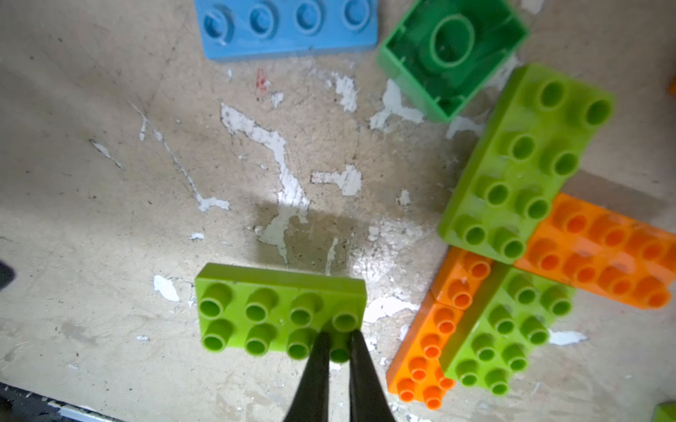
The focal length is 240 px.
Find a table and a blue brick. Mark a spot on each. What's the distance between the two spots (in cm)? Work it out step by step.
Table: pixel (110, 182), depth ≈ 11.5 cm
Blue brick: pixel (289, 26), depth ≈ 8.3 cm
Offset in the image plane ≈ 10.5 cm
Depth offset = 11.5 - 8.3 = 3.2 cm
Straight-line distance = √(offset in the image plane² + depth offset²) = √(10.5² + 3.2²) = 11.0 cm
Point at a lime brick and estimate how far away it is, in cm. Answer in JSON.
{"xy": [281, 310], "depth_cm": 9.0}
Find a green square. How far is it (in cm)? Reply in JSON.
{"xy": [450, 54], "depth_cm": 8.0}
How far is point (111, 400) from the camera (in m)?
0.168
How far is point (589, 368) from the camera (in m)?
0.139
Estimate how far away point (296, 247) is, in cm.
12.2
